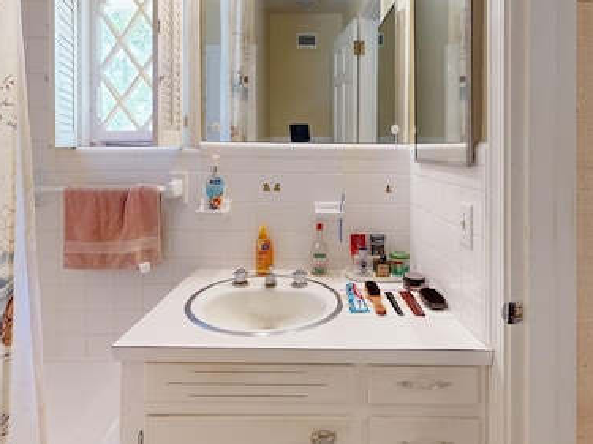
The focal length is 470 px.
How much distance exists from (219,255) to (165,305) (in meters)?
0.46

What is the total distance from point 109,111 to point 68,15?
322mm

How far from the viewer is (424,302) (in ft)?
4.15

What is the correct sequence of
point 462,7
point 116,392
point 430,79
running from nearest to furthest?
point 462,7
point 430,79
point 116,392

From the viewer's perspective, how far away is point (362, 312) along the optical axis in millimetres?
1208

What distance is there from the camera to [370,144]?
171cm

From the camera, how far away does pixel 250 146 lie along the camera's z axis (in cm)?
170

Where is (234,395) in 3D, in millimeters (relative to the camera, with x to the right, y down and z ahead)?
(-130, 369, 984)

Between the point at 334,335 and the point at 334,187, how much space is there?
2.46ft

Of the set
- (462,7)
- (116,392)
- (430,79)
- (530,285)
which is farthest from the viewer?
(116,392)

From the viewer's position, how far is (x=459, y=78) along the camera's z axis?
109 cm

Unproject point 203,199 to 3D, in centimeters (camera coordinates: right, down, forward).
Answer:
(-33, -8, 167)

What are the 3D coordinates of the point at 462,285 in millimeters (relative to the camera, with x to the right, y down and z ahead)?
(398, 152, 1111)

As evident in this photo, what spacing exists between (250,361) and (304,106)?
1.05 meters

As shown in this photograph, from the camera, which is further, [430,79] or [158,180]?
[158,180]

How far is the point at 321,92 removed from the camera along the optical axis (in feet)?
5.74

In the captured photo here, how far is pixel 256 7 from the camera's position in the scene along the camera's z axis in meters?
1.77

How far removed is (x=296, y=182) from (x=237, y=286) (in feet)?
1.45

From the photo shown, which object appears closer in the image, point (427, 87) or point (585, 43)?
point (585, 43)

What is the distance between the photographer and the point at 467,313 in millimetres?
1068

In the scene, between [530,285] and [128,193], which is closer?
[530,285]

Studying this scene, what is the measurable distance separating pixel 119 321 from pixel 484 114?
1369mm

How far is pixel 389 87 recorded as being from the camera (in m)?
1.74
